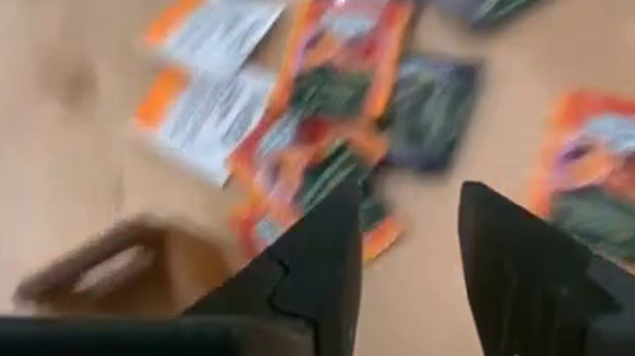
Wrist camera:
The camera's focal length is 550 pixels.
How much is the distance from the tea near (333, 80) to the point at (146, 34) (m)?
0.143
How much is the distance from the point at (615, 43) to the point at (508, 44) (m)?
0.051
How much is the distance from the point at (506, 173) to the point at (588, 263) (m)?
0.194
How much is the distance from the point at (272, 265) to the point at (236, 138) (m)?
0.244
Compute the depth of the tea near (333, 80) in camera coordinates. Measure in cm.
30.3
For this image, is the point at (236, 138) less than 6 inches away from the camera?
no
